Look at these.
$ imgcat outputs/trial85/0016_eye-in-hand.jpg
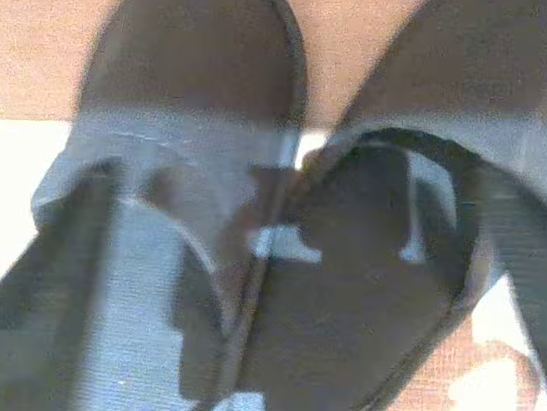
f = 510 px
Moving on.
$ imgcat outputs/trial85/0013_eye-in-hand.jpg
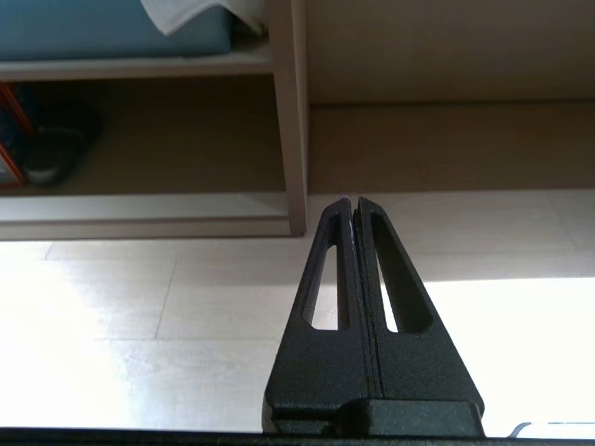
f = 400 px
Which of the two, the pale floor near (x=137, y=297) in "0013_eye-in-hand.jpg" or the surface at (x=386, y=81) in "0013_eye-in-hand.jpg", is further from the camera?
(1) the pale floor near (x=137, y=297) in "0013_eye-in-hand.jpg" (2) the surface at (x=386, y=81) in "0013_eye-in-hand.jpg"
(2)
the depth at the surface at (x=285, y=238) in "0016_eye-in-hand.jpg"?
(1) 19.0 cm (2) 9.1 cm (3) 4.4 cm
(1)
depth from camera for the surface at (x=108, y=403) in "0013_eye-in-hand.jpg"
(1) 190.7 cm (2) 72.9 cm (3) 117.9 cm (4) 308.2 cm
(2)
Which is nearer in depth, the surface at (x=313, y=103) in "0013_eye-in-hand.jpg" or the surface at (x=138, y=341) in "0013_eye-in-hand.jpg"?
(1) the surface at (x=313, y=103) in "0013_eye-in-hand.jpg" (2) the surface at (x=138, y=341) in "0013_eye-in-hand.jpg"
(2)
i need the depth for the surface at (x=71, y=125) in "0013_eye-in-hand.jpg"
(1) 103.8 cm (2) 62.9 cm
(1)
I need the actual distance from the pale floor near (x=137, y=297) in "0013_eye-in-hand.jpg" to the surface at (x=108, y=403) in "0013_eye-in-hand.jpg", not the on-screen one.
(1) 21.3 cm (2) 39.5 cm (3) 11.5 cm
(1)
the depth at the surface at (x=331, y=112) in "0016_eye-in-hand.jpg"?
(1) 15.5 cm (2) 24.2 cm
(2)
